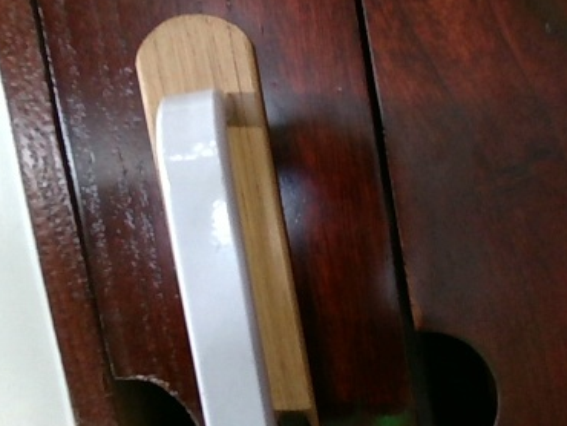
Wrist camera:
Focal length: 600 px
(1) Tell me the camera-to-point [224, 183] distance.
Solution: 4.8 inches
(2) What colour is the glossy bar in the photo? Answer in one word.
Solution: White
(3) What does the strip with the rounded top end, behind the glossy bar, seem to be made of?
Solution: Light-coloured wood
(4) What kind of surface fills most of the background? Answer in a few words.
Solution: Dark reddish-brown wooden panels
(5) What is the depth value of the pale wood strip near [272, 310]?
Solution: 5.8 inches
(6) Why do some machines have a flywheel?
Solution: A flywheel stores energy as it spins, which helps keep the machine's speed steady.
